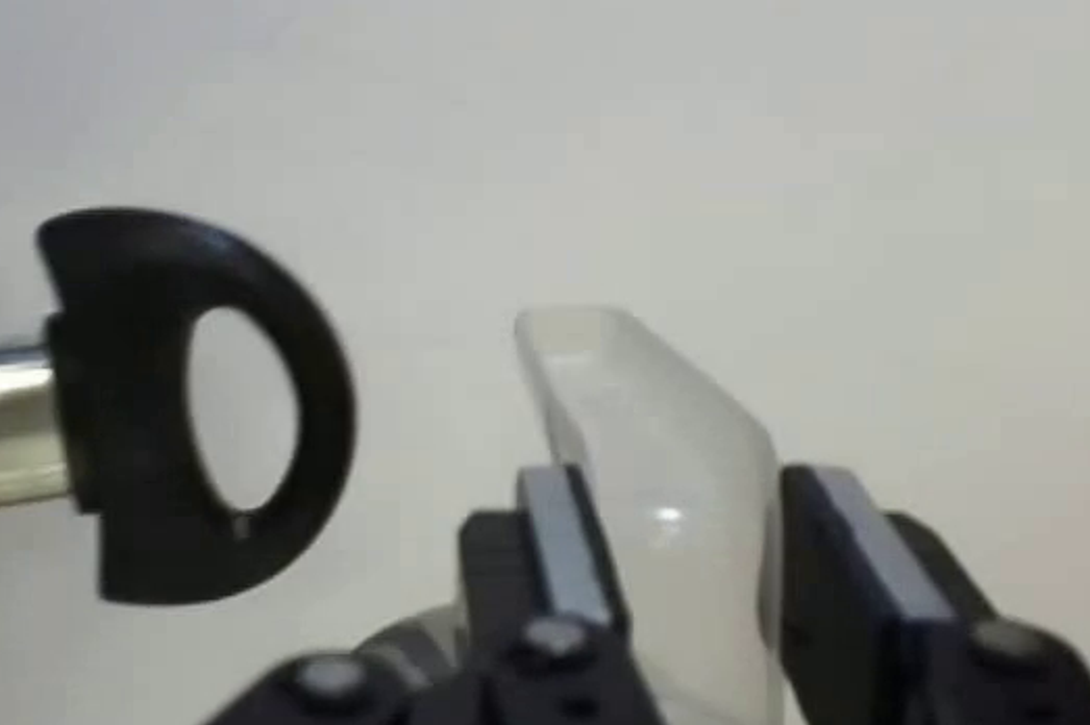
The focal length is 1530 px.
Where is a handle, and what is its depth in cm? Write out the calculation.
Position in the image: (144, 267)
Endpoints: (176, 217), (237, 593)
Size in pixels = sqrt((237 - 176)^2 + (593 - 217)^2) = 381 px
Physical size: about 7.7 cm
Depth = focal length * physical size / size in pixels = 1530 * 7.7 / 381 = 30.9 cm
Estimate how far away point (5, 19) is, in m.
0.369
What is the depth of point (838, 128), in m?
0.431
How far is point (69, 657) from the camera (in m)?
0.420
